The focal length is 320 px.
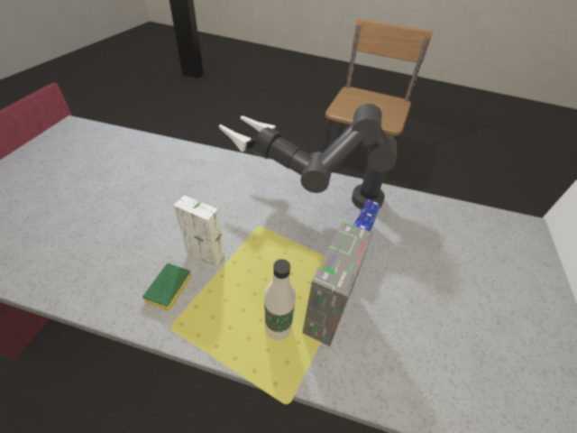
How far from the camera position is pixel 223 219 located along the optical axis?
927 mm

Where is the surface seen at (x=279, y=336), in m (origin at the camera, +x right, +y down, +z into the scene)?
(-0.018, 0.249, 0.677)

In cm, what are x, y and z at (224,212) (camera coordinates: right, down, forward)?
(-18.6, -1.2, 94.7)

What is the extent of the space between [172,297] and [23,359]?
1052mm

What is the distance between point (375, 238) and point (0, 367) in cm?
150.9

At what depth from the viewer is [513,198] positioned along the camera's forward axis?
2.124m

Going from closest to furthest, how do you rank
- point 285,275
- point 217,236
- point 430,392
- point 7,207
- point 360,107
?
1. point 285,275
2. point 430,392
3. point 217,236
4. point 360,107
5. point 7,207

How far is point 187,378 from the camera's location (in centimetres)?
127.3

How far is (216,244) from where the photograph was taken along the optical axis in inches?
30.21

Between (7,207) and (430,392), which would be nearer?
(430,392)

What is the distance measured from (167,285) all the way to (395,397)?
53.3 cm

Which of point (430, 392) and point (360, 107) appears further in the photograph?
point (360, 107)

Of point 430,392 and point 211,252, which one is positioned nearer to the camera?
point 430,392

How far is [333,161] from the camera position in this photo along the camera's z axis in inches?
32.25

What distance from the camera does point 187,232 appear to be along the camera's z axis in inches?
29.98

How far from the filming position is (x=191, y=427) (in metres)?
1.162

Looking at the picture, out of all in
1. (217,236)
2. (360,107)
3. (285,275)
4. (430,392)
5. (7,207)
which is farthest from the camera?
(7,207)

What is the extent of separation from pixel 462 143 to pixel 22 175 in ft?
8.944

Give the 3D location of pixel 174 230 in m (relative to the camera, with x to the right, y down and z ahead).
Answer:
(-0.313, 0.038, 0.890)

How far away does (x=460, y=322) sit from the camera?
0.743 m

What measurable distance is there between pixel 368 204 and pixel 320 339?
14.91 inches

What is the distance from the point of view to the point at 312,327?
66.8 centimetres

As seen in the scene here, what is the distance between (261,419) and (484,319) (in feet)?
2.850
